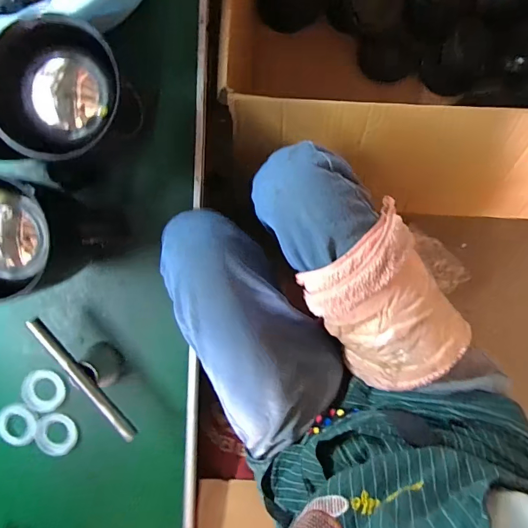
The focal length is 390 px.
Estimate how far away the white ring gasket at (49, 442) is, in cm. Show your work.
Edge pixels: (35, 434), (79, 434)
Actual size ≈ 6.4 cm
Size in the image = 79 - 35 = 44 px
Depth = focal length × actual size / size in the image = 390 × 6.4 / 44 = 56.7 cm
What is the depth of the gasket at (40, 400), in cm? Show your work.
Edge pixels: (20, 391), (66, 391)
Actual size ≈ 6.8 cm
Size in the image = 66 - 20 = 46 px
Depth = focal length × actual size / size in the image = 390 × 6.8 / 46 = 57.7 cm
